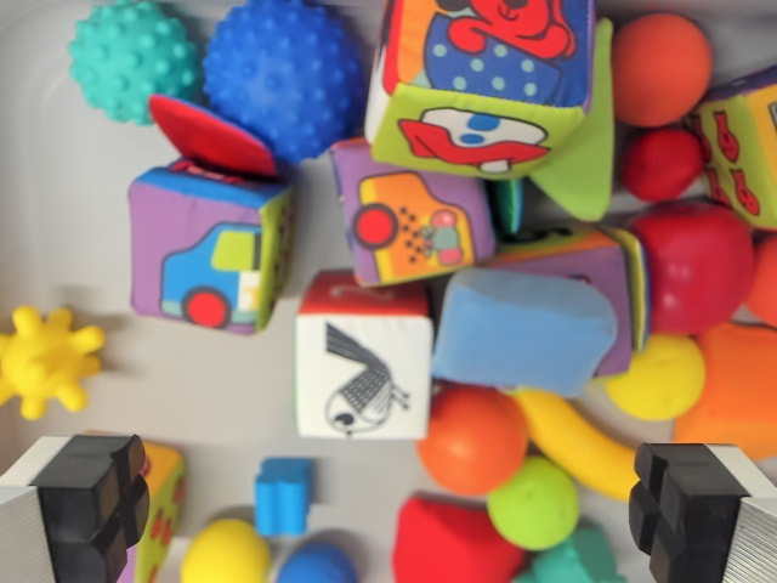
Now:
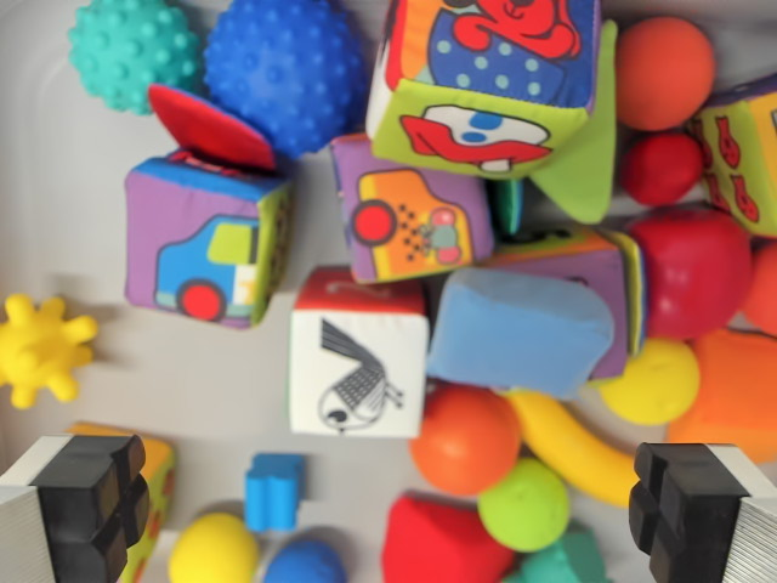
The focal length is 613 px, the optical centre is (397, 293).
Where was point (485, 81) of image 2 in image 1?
[481, 83]
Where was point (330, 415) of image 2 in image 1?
[337, 419]
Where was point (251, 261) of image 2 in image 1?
[255, 268]
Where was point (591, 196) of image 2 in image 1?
[591, 193]
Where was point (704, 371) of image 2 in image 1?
[710, 365]
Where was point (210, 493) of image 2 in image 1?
[220, 499]
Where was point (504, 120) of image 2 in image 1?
[501, 121]
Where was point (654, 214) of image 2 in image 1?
[655, 210]
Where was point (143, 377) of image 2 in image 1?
[151, 385]
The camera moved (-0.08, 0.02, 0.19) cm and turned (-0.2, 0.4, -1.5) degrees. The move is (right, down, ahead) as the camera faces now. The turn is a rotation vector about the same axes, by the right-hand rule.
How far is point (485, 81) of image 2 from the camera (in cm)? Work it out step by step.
Match in image 1: (481, 83)
Lens distortion: small
Without the rotation = (481, 83) rotated by (0.2, -0.4, 1.5) degrees = (482, 83)
Shift in x = 482 - 485 = -3 px, too small to triangulate
Estimated depth ≈ 23.5 cm
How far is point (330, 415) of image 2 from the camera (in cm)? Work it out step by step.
Match in image 1: (337, 419)
Lens distortion: small
Without the rotation = (337, 419) rotated by (0.2, -0.4, 1.5) degrees = (329, 415)
Shift in x = 329 - 330 = -1 px, too small to triangulate
Estimated depth ≈ 36.3 cm
